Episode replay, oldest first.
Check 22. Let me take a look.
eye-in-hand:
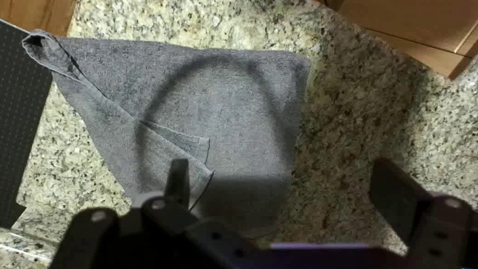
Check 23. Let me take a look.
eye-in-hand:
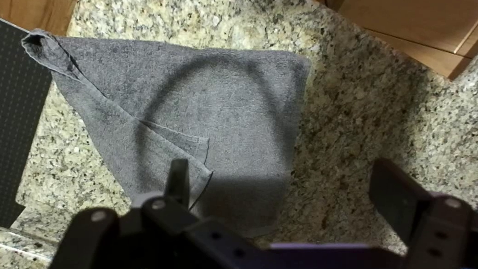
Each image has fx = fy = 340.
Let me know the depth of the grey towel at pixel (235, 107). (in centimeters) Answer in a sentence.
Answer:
The distance from the camera to the grey towel at pixel (235, 107) is 52.1 cm.
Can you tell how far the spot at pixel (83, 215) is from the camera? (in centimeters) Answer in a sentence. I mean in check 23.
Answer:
The distance between the lens and the spot at pixel (83, 215) is 10.2 cm.
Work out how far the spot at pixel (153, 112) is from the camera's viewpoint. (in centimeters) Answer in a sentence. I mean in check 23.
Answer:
The range from the camera to the spot at pixel (153, 112) is 51.0 cm.
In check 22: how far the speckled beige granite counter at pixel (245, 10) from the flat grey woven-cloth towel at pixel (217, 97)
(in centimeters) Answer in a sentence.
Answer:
The estimated distance from the flat grey woven-cloth towel at pixel (217, 97) to the speckled beige granite counter at pixel (245, 10) is 13.1 cm.
